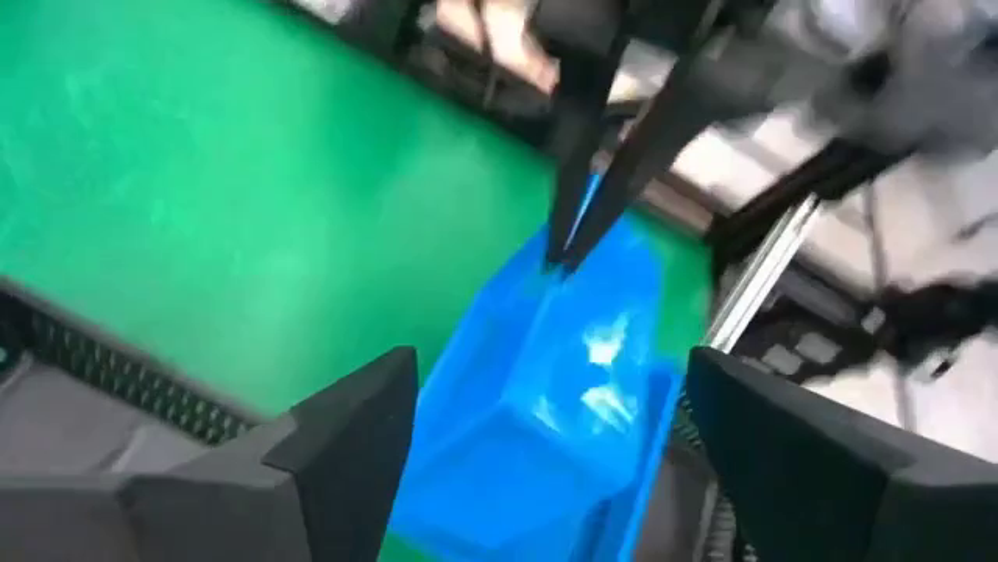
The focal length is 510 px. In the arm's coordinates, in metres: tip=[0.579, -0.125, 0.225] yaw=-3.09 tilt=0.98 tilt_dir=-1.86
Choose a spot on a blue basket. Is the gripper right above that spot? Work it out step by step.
Blue basket: at (532, 436)
Where the gripper would land: (347, 505)
Error right in the picture ≈ 0.022 m
Error up in the picture ≈ 0.001 m
Picture right, in the arm's axes = (cos(yaw), sin(yaw)) = (cos(-3.09), sin(-3.09)) = (-0.999, -0.052)
Picture up, in the arm's axes = (-sin(yaw), cos(yaw)) = (0.052, -0.999)
Move = error right × picture right + error up × picture up = 0.022 × (-0.999, -0.052) + 0.001 × (0.052, -0.999) = (-0.022, -0.002) m
New position = tip + move = (0.579, -0.125) + (-0.022, -0.002) = (0.557, -0.127) m
Distance to move = √((-0.022)² + (-0.002)²) = 0.022 m
Lined up (within 0.02 m)? 0.022 ≥ 0.02, so no
